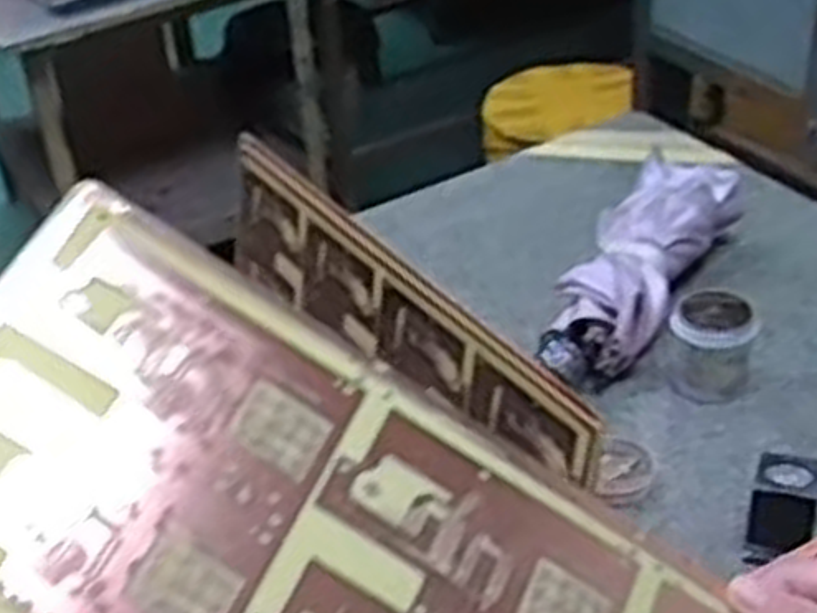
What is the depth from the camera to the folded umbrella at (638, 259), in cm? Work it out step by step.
Edge pixels: (713, 163), (563, 381)
Real size across the line of sight ≈ 20.6 cm
Size in the image = √((713 − 563)² + (381 − 163)²) = 265 px
Focal length ≈ 1280 px
Distance = focal length × real size ÷ size in the image = 1280 × 20.6 ÷ 265 = 99.5 cm
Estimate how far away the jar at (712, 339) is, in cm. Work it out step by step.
Edge pixels: (712, 288), (712, 403)
Real size across the line of sight ≈ 8.3 cm
Size in the image = 403 − 288 = 115 px
Distance = focal length × real size ÷ size in the image = 1280 × 8.3 ÷ 115 = 92.4 cm
